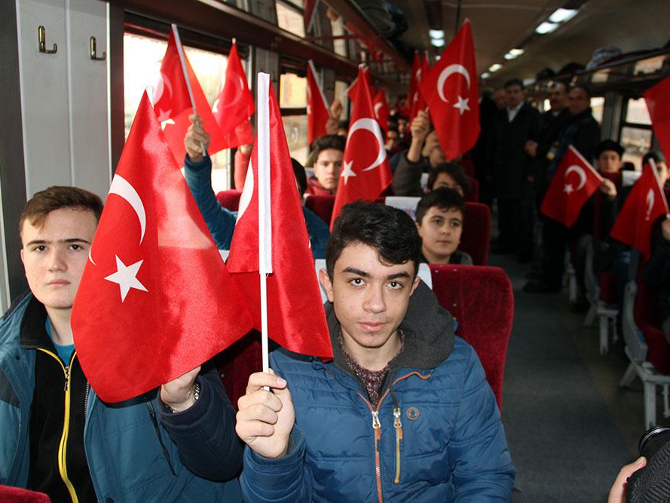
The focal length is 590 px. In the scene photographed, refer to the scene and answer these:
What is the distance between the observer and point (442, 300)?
2188mm

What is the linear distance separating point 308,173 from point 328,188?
3.62 ft

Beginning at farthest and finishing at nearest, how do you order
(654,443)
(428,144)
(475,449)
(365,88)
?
(428,144) → (365,88) → (475,449) → (654,443)

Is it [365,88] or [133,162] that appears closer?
[133,162]

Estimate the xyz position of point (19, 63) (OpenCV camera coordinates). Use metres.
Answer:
(-1.17, -0.70, 2.23)

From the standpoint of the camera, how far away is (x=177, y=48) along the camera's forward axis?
9.17 feet

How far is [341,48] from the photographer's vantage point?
718cm

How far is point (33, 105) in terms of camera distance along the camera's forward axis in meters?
2.31

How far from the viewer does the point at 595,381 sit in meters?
4.48

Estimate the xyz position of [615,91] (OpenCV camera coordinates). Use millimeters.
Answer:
(4226, -2408, 8863)

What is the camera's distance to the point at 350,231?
1.79 meters

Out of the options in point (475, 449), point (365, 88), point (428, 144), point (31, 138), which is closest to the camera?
point (475, 449)

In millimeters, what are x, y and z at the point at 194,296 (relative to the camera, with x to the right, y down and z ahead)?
(-333, 107, 1421)

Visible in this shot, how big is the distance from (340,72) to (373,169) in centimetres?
501

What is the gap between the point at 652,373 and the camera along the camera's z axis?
3.59 m

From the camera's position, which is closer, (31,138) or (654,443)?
(654,443)

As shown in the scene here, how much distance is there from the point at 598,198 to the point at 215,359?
434cm

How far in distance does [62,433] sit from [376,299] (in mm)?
949

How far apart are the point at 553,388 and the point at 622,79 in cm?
493

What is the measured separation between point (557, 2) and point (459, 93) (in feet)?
9.18

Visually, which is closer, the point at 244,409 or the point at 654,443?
the point at 654,443

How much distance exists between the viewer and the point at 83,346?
1336 millimetres

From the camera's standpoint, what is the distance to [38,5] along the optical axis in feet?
7.51
